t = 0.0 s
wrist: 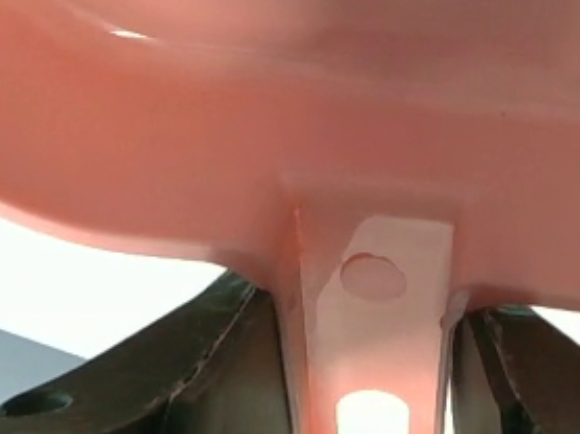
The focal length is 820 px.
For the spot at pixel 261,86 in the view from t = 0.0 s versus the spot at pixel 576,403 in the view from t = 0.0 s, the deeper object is the spot at pixel 261,86 in the view from t = 0.0 s.
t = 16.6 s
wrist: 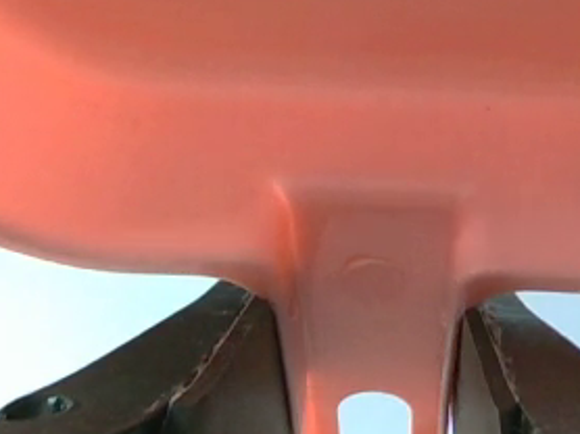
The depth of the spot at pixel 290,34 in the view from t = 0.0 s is 4.6 inches.
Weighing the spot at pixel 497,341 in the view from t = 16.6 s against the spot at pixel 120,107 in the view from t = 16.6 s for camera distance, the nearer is the spot at pixel 497,341 in the view from t = 16.6 s.
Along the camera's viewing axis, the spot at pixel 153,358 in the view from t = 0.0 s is 3.7 inches out.
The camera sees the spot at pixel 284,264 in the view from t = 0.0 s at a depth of 4.6 inches.
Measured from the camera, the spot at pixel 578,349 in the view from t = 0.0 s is 3.6 inches away.
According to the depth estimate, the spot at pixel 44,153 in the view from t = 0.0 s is 4.8 inches from the camera.
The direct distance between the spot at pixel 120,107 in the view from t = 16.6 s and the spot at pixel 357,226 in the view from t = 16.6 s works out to 1.6 inches.
